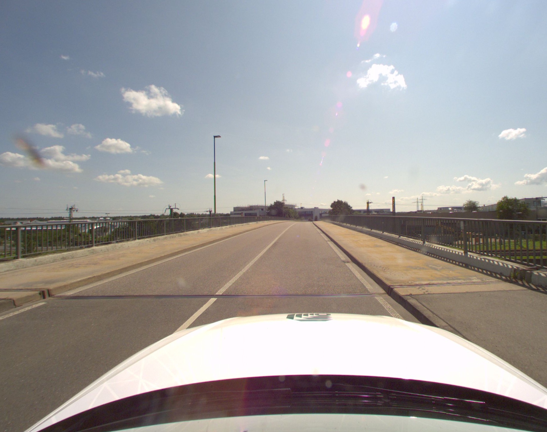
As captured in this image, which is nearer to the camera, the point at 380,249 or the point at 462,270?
the point at 462,270

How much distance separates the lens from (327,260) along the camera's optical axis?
28.0 feet

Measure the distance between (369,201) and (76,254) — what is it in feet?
220

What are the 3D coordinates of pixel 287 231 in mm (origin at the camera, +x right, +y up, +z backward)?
(1290, -1258, -23414)

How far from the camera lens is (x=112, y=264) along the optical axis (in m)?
8.16

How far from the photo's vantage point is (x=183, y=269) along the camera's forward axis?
25.9 ft

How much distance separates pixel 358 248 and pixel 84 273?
326 inches

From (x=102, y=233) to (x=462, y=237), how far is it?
40.4 feet

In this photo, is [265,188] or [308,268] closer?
[308,268]

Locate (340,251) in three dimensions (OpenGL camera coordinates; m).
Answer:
(2.67, -1.36, -10.34)

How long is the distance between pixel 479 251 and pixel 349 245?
17.3 ft

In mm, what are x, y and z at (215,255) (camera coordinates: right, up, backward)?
(-2080, -1430, -10468)

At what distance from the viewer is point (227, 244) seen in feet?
45.8

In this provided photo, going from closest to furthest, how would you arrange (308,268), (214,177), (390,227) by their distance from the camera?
(308,268) < (390,227) < (214,177)

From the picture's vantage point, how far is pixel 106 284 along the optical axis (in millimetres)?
6560

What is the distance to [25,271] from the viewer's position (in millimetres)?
7544

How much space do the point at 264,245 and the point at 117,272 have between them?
6415 millimetres

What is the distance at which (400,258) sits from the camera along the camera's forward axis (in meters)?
7.47

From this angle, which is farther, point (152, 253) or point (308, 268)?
point (152, 253)

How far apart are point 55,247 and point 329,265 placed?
8374 mm

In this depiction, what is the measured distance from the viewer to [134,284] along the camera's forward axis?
6346mm

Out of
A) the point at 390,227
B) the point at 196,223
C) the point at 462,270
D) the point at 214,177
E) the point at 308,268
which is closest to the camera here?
the point at 462,270

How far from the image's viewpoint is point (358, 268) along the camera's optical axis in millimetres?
7167
